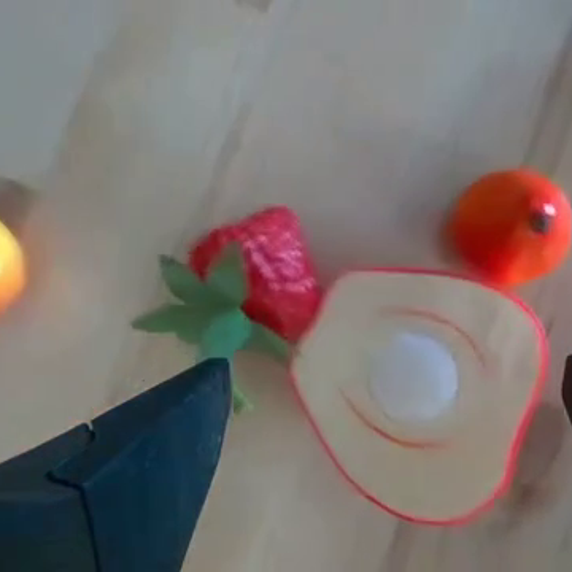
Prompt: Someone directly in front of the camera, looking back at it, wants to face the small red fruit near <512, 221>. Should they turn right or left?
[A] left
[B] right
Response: A

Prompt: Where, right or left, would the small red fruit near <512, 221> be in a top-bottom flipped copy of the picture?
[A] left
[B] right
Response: B

